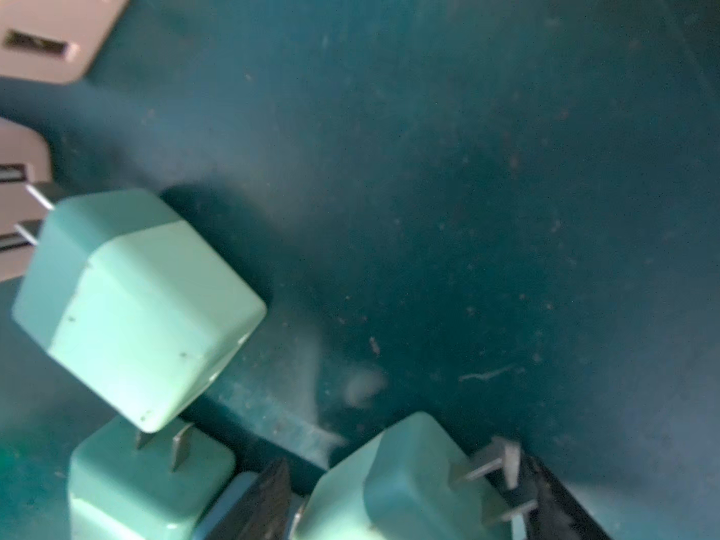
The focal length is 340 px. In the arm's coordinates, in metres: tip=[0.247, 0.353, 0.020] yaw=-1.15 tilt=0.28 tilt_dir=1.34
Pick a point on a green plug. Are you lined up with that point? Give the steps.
Green plug: at (383, 536)
Going straight down, the gripper lands at: (413, 489)
Offset right in the image ≈ -0.003 m
Offset up in the image ≈ 0.007 m, ignoring height (the point only appears below the landing spot because of the viewpoint)
Image right, in the arm's axes = (cos(yaw), sin(yaw)) = (cos(-1.15), sin(-1.15)) = (0.408, -0.913)
Image up, in the arm's axes = (-sin(yaw), cos(yaw)) = (0.913, 0.408)
Move = offset right × image right + offset up × image up = -0.003 × (0.408, -0.913) + 0.007 × (0.913, 0.408) = (0.005, 0.006) m
Goal = tip + move = (0.247, 0.353) + (0.005, 0.006) = (0.252, 0.359) m
Distance to move = √(0.005² + 0.006²) = 0.008 m
Lined up (within 0.02 m)? 0.008 < 0.02, so yes
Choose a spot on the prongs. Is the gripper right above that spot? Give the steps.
Prongs: at (488, 469)
Going straight down, the gripper lands at: (413, 489)
Offset right in the image ≈ 0.019 m
Offset up in the image ≈ 0.015 m
Image right, in the arm's axes = (cos(yaw), sin(yaw)) = (cos(-1.15), sin(-1.15)) = (0.408, -0.913)
Image up, in the arm's axes = (-sin(yaw), cos(yaw)) = (0.913, 0.408)
Move = offset right × image right + offset up × image up = 0.019 × (0.408, -0.913) + 0.015 × (0.913, 0.408) = (0.021, -0.011) m
Goal = tip + move = (0.247, 0.353) + (0.021, -0.011) = (0.268, 0.342) m
Distance to move = √(0.021² + (-0.011)²) = 0.024 m
Lined up (within 0.02 m)? 0.024 ≥ 0.02, so no
